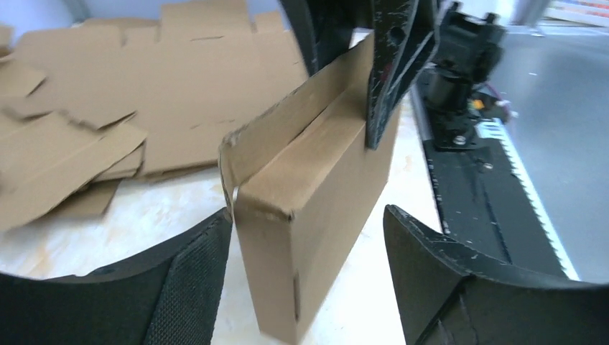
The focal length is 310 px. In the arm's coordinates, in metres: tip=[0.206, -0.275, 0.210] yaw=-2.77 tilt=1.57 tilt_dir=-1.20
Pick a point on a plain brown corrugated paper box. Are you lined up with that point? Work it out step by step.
Plain brown corrugated paper box: at (301, 167)
Spot straight below the gripper: (309, 212)
Offset right in the picture ≈ -0.004 m
Offset up in the picture ≈ 0.021 m
Picture right, in the arm's axes = (cos(yaw), sin(yaw)) = (cos(-2.77), sin(-2.77)) = (-0.932, -0.363)
Picture up, in the arm's axes = (-sin(yaw), cos(yaw)) = (0.363, -0.932)
Move = offset right × picture right + offset up × picture up = -0.004 × (-0.932, -0.363) + 0.021 × (0.363, -0.932) = (0.011, -0.018) m
Goal = tip + move = (0.206, -0.275) + (0.011, -0.018) = (0.217, -0.293) m
Distance to move = √(0.011² + (-0.018)²) = 0.021 m
Lined up (within 0.02 m)? 0.021 ≥ 0.02, so no
